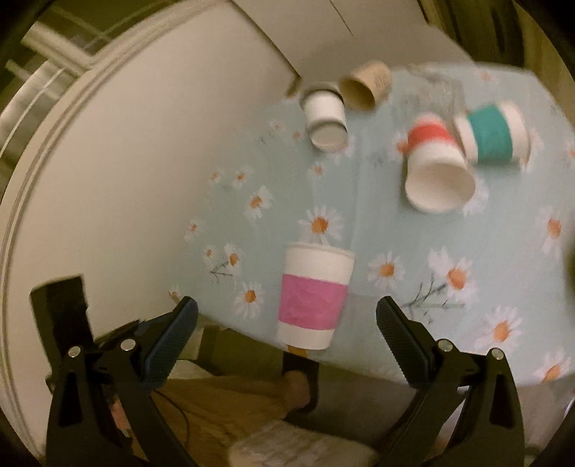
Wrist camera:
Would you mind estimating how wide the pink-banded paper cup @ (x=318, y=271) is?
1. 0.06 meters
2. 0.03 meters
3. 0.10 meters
1.
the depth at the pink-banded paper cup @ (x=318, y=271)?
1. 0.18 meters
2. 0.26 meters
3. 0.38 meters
1.
